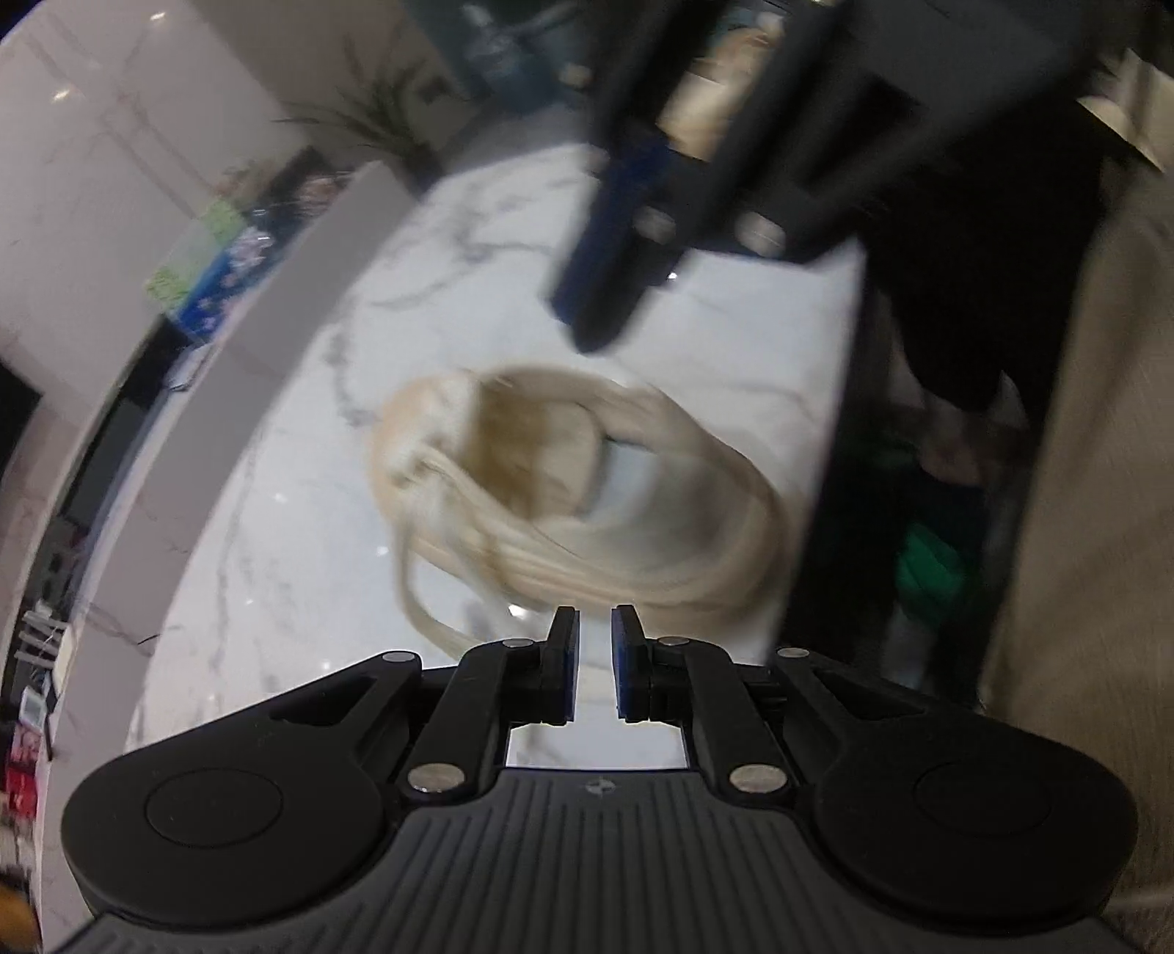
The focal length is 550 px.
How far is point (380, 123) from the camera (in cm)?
141.5
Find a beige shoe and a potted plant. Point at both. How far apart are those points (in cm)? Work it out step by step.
Beige shoe: pixel (544, 485), depth ~ 24.3 cm
Potted plant: pixel (373, 114), depth ~ 138.6 cm
Offset across the image ~ 142.6 cm
Depth offset = 138.6 - 24.3 = 114.3 cm
Total distance = sqrt(offset across the image**2 + depth offset**2) = sqrt(142.6**2 + 114.3**2) = 182.8 cm
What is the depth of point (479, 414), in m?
0.220
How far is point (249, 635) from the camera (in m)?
0.359
